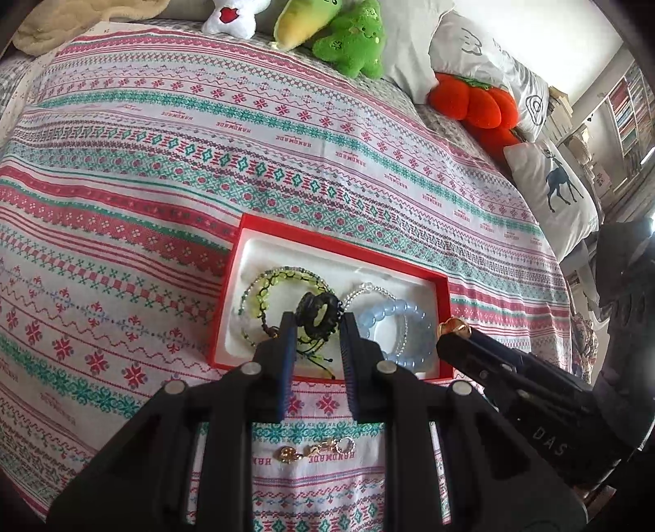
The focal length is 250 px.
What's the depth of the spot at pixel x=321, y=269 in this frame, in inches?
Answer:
roughly 6.8in
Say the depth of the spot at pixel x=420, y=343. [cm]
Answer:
roughly 18.3cm
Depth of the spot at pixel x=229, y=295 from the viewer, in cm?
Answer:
roughly 13.7cm
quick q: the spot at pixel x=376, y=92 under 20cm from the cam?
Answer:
no
